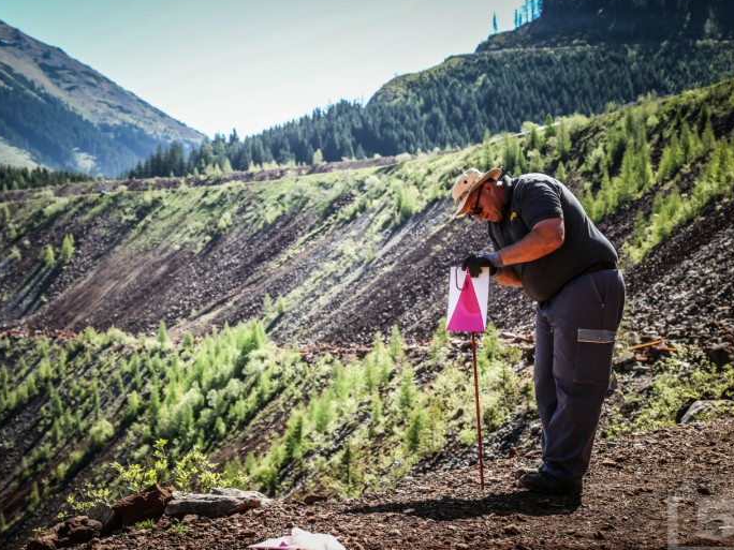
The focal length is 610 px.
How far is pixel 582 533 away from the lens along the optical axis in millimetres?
3363

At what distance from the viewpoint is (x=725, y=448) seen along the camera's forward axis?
15.5 feet

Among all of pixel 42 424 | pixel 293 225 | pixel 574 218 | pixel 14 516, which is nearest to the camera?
pixel 574 218

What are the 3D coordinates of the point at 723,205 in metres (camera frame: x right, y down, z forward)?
(7.08, -1.38, 12.58)

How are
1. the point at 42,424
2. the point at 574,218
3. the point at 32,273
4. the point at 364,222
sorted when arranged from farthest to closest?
the point at 32,273 > the point at 364,222 > the point at 42,424 > the point at 574,218

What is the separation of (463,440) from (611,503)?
3.48m

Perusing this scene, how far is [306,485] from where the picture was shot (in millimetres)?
9248

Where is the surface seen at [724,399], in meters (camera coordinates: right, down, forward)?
(3.52, 1.23, 6.21)

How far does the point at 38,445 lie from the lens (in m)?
22.0

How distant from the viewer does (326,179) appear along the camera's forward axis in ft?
133

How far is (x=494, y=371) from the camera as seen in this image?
8.55 m

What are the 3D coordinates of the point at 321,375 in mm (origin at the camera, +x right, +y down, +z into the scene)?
(-1160, 2552, 15460)

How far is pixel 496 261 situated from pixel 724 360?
14.0ft

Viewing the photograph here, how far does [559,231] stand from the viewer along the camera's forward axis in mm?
3906

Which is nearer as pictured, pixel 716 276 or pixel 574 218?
pixel 574 218

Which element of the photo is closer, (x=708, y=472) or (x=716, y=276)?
(x=708, y=472)

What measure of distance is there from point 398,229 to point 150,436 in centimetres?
1337

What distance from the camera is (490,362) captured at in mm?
9237

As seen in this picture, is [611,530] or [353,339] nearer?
[611,530]

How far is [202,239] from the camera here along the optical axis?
129ft

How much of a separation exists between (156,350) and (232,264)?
9294 mm

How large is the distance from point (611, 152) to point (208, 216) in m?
29.0

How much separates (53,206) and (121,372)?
3386 centimetres
